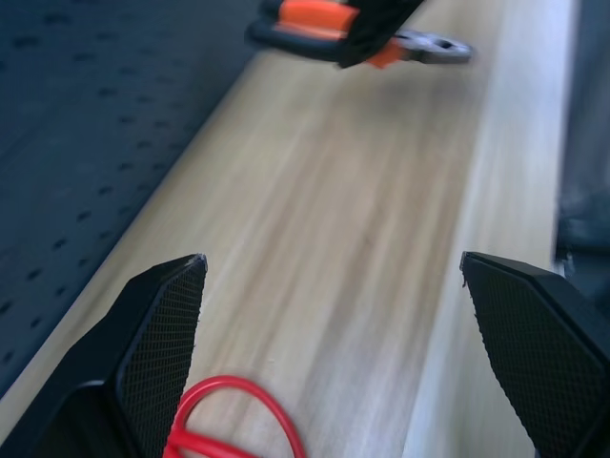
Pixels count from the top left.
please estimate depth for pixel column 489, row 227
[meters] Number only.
0.248
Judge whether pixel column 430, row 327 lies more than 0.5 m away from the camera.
No
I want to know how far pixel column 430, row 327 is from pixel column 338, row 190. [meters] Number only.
0.124
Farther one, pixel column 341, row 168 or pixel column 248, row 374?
pixel column 341, row 168
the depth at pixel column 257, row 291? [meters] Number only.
0.260
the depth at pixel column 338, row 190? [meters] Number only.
0.294
